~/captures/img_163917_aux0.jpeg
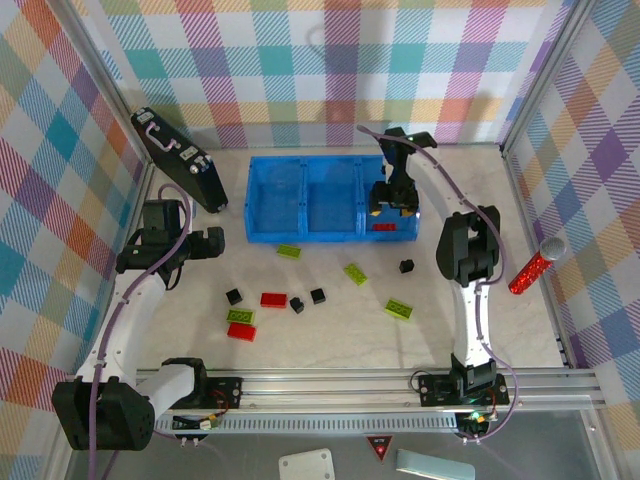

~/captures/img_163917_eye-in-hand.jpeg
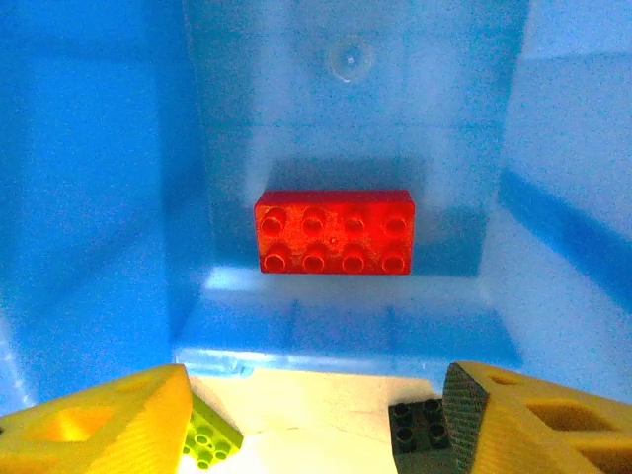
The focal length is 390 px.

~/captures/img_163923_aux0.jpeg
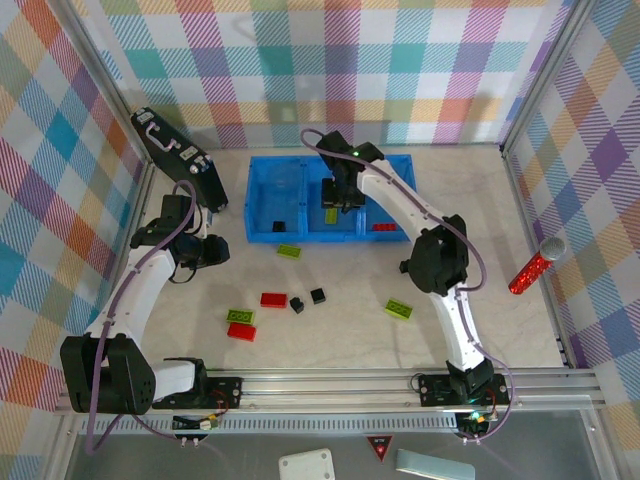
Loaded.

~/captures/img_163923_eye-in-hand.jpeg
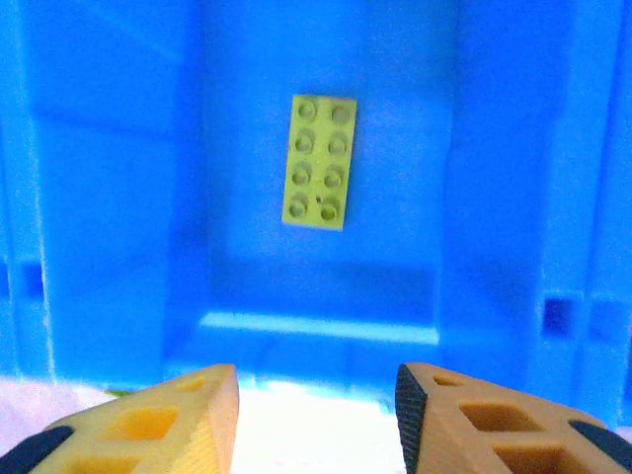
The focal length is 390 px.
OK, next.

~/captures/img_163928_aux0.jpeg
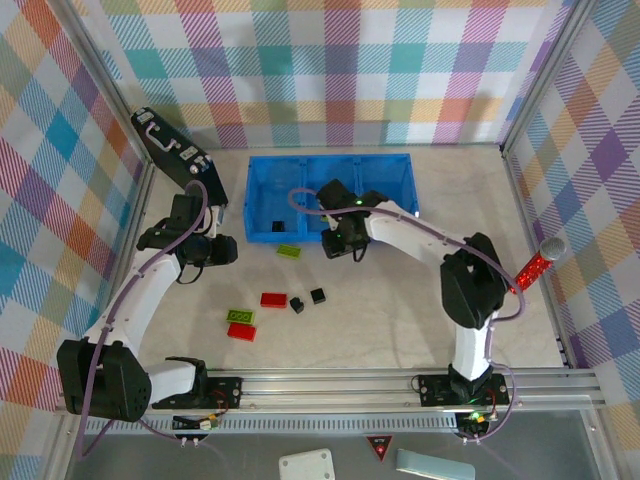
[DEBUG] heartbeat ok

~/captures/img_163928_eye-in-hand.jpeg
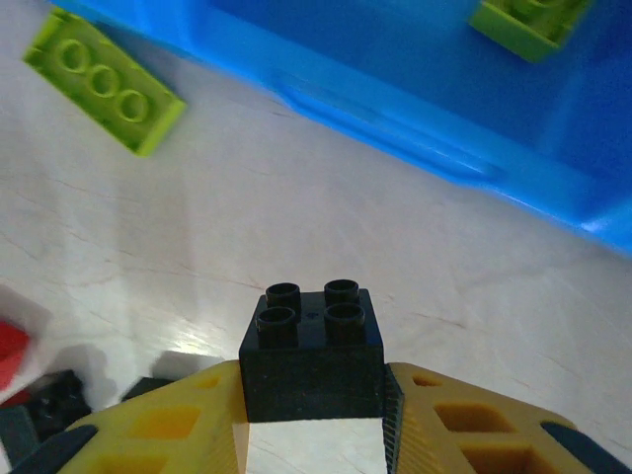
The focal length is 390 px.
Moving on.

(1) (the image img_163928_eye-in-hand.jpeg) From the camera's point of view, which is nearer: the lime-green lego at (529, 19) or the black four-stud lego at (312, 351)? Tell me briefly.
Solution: It's the black four-stud lego.
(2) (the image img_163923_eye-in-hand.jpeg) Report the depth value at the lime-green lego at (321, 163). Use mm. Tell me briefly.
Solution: Around 195 mm.
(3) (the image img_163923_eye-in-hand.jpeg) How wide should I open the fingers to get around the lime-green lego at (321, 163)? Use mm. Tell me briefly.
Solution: Roughly 32 mm.
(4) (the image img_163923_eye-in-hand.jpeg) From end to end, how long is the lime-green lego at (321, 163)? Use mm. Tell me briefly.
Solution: Around 64 mm long.
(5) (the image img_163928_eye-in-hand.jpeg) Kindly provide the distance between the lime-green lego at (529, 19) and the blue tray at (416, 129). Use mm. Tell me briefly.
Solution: About 71 mm.
